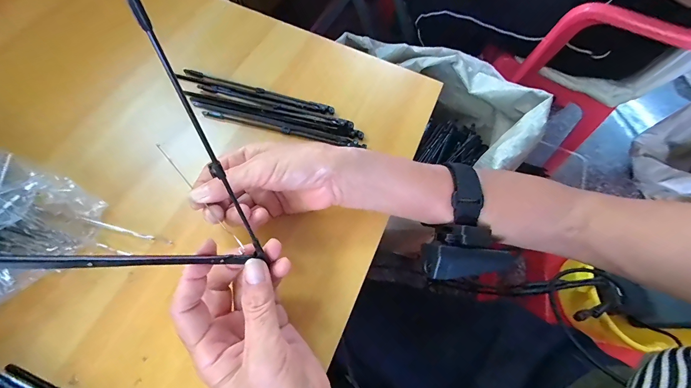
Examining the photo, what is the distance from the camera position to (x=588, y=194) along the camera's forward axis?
0.882 ft

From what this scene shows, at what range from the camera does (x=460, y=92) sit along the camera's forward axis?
0.542 m

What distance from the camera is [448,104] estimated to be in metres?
0.565

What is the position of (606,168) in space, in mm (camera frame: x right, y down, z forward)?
(837, -81, 965)

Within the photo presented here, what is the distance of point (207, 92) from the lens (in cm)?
32.8

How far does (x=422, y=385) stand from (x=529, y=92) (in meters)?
0.426

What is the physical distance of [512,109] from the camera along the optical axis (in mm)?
477

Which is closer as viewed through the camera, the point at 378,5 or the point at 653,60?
the point at 653,60

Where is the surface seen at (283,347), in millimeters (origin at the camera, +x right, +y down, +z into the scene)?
(-39, 98, 192)

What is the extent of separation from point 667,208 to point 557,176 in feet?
2.568

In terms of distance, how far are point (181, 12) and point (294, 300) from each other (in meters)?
0.393

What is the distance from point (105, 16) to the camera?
0.383 metres

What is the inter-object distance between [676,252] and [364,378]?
0.327 m

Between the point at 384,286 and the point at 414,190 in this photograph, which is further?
the point at 384,286

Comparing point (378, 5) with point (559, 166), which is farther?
point (378, 5)

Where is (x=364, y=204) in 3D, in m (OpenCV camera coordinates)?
(0.017, 0.009, 0.262)

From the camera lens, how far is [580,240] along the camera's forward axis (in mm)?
254

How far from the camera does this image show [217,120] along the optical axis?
314mm

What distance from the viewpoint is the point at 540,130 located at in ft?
1.316

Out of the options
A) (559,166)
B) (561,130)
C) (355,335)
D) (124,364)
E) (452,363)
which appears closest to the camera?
(124,364)

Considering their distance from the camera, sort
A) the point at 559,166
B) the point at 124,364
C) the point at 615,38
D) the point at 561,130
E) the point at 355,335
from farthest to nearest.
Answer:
the point at 561,130 > the point at 559,166 > the point at 615,38 > the point at 355,335 > the point at 124,364

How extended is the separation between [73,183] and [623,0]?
853mm

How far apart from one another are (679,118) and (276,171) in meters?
1.210
